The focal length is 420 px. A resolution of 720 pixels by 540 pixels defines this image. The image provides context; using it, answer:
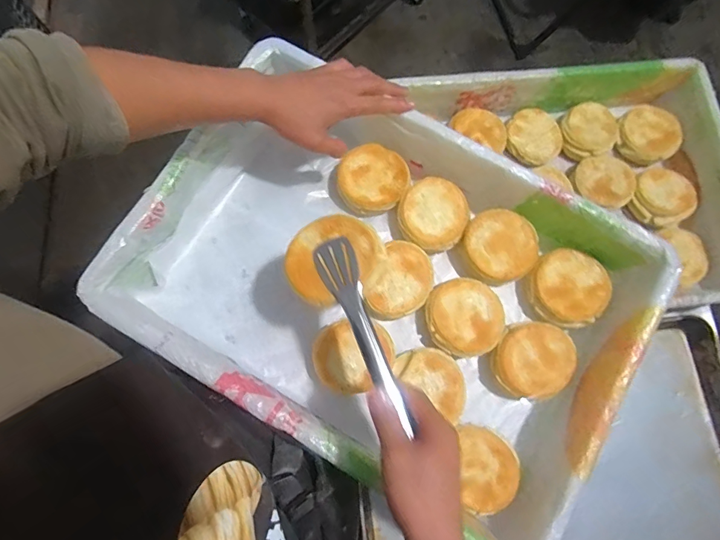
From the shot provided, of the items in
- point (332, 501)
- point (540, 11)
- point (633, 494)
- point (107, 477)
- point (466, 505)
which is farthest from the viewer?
point (540, 11)

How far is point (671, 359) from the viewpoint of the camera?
725mm

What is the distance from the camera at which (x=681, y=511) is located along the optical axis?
0.666 m

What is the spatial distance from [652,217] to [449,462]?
2.030ft

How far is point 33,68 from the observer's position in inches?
12.64

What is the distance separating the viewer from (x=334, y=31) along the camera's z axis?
1773mm

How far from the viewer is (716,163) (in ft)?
2.278

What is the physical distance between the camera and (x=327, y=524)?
0.434m

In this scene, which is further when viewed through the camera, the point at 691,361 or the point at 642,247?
the point at 691,361

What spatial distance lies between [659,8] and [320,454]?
1.961 metres

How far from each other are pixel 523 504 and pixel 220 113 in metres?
0.564

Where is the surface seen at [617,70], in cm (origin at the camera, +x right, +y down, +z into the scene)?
(43.2, -33.3, 71.1)

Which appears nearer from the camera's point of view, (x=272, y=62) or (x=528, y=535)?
(x=528, y=535)

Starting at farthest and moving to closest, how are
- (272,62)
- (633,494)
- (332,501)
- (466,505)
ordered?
(633,494)
(272,62)
(466,505)
(332,501)

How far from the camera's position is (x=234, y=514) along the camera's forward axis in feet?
0.940

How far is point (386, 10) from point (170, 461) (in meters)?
1.959

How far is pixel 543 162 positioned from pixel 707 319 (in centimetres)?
37.2

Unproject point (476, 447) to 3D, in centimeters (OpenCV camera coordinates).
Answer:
(14.6, 22.1, 53.0)

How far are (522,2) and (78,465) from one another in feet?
7.728

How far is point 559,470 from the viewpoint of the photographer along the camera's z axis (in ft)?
1.561

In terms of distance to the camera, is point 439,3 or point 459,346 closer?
point 459,346

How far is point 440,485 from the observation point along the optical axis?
354mm

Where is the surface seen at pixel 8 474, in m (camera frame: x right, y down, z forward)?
(-0.162, 0.094, 0.195)
